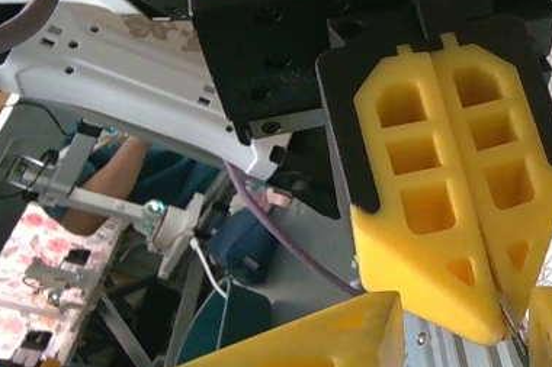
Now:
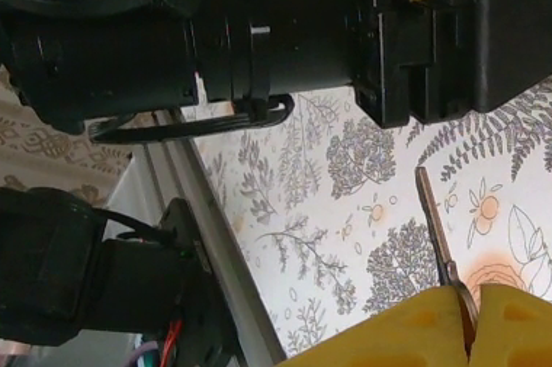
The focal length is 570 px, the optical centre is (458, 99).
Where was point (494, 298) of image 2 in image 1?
on the gripper
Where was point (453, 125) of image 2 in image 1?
out of view
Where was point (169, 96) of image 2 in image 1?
moved
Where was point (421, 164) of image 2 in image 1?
out of view
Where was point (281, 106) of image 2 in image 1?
moved
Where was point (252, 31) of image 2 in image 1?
moved
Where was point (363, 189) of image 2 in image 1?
out of view
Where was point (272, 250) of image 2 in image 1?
hidden
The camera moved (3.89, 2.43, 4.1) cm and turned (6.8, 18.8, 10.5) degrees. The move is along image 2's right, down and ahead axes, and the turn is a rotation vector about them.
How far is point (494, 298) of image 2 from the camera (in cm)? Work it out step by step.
Match in image 1: it moves with the camera, so can't triangulate
Estimated depth ~ 8.4 cm
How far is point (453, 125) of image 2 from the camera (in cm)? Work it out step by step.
Match in image 1: out of view, so can't triangulate
Estimated depth ~ 29.3 cm
